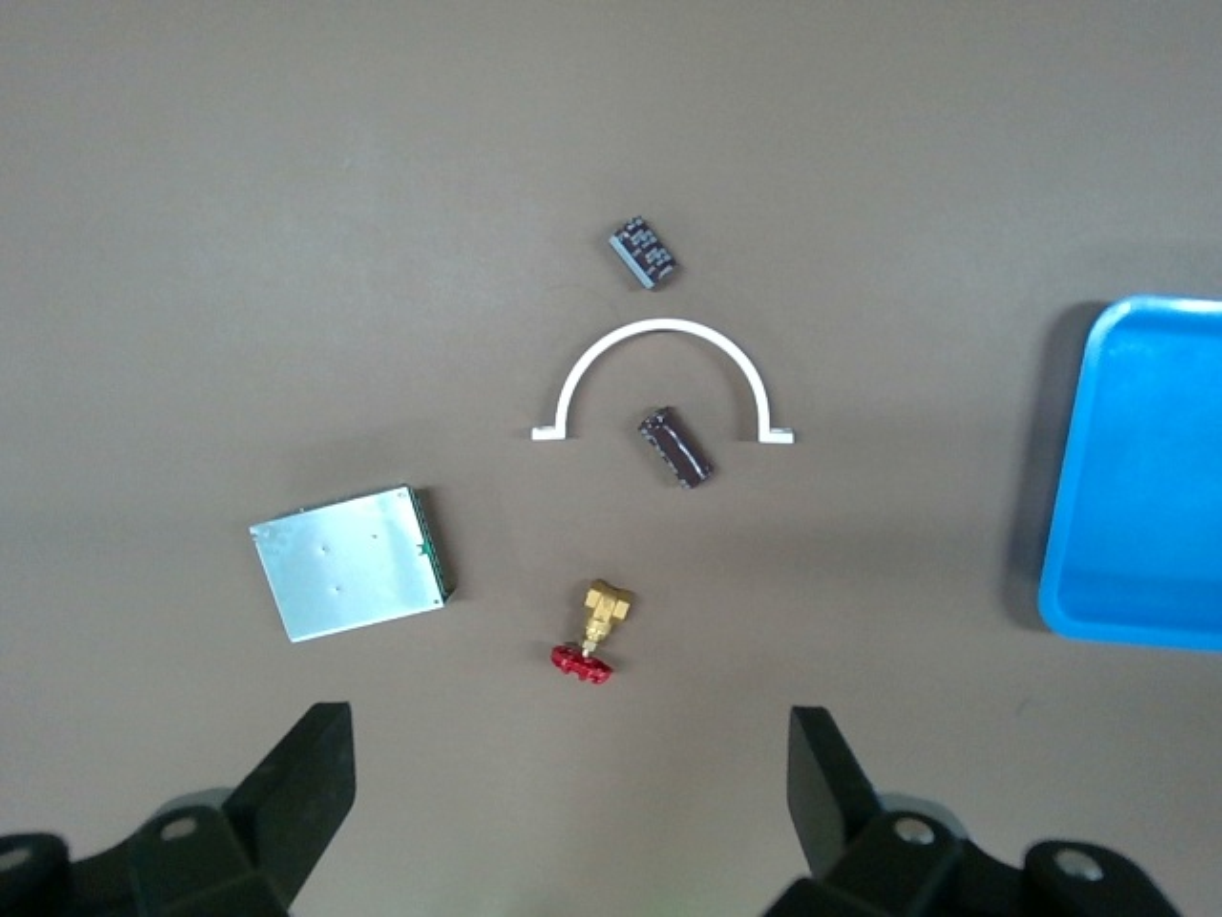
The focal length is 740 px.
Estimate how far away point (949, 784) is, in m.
0.631
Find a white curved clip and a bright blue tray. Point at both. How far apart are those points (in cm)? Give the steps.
White curved clip: pixel (770, 434), depth: about 55.6 cm
Bright blue tray: pixel (1135, 539), depth: about 58.8 cm
Offset across the image: about 31.1 cm
Depth offset = 58.8 - 55.6 = 3.2 cm
Total distance = sqrt(offset across the image^2 + depth offset^2) = sqrt(31.1^2 + 3.2^2) = 31.3 cm
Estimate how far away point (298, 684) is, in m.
0.628
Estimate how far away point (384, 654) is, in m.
0.621
